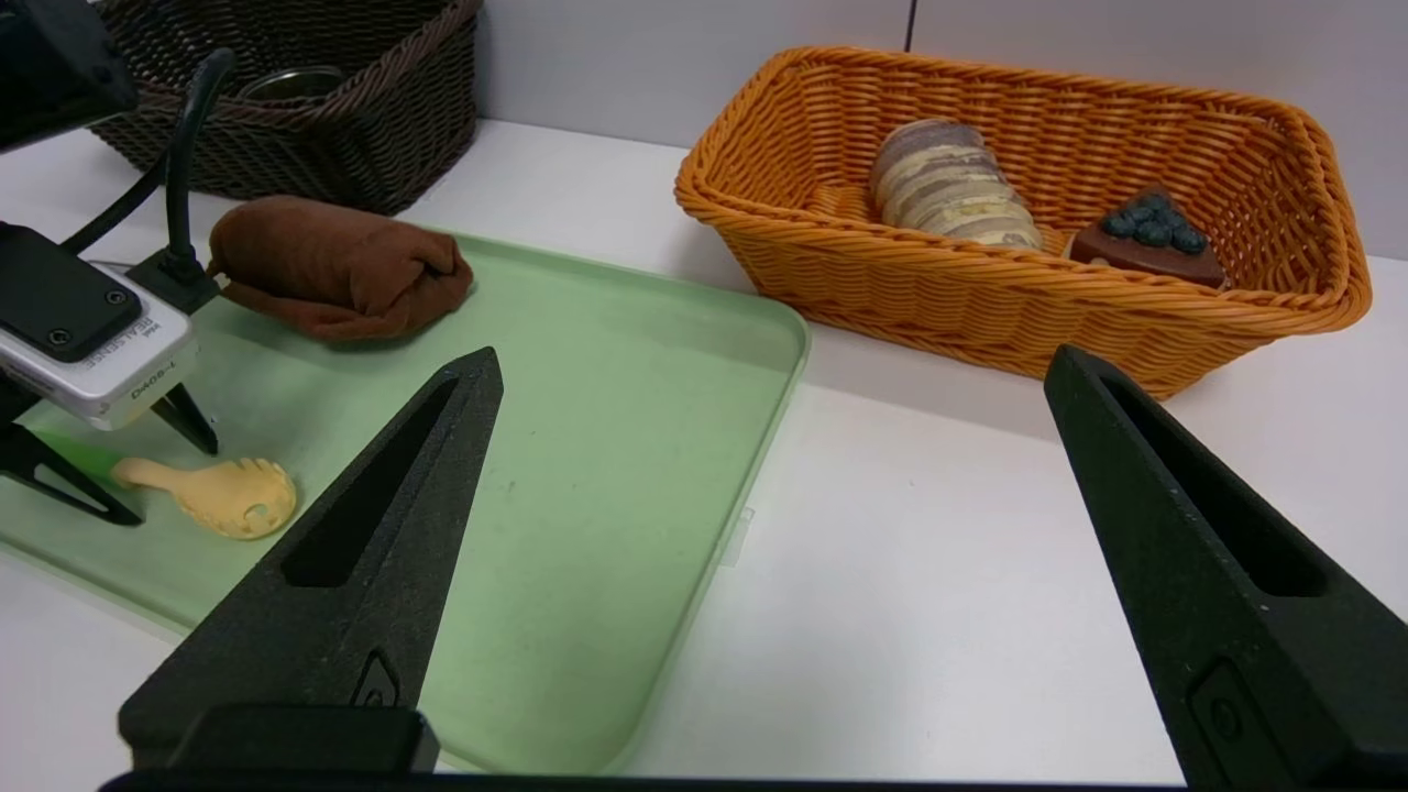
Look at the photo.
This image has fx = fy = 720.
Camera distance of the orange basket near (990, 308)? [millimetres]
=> That's 332 millimetres.
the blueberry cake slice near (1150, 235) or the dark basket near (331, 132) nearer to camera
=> Going with the blueberry cake slice.
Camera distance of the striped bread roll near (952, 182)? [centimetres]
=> Roughly 38.6 centimetres.
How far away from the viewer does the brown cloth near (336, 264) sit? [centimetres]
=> Close to 37.3 centimetres.
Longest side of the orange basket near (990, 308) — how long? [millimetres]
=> I'd guess 295 millimetres.
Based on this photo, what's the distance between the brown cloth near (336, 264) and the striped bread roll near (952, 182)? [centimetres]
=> Straight line: 33.1 centimetres.
